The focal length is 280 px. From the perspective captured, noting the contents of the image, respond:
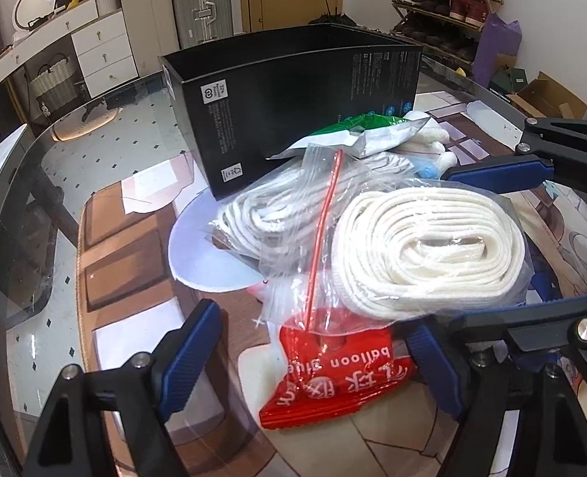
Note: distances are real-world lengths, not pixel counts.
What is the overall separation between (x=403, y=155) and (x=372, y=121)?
4.5 centimetres

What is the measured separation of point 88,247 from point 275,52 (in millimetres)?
229

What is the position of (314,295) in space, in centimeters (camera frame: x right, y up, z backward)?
(0.7, -2.0, -9.5)

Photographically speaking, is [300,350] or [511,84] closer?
[300,350]

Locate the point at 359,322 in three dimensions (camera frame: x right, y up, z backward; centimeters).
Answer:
(2.2, -2.8, -8.8)

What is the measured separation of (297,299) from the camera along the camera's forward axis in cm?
9.7

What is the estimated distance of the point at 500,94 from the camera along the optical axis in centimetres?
91.1

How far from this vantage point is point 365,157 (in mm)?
135

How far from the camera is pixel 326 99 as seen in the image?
155mm

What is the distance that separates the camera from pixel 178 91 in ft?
0.40

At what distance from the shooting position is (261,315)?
124 millimetres

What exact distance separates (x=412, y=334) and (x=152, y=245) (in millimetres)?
143

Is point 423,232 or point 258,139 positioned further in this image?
point 258,139

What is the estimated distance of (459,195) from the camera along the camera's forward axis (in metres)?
0.10

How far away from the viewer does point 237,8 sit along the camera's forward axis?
5.161 feet

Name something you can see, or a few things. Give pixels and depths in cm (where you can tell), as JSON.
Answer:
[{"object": "open black box", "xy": [298, 109], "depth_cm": 15.1}, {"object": "red balloon glue packet", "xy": [339, 375], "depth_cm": 8.3}, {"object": "glass table", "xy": [14, 217]}, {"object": "printed mat", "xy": [136, 245], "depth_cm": 15.0}]

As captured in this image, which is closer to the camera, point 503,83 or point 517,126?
point 517,126

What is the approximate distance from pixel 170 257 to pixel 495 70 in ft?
5.00
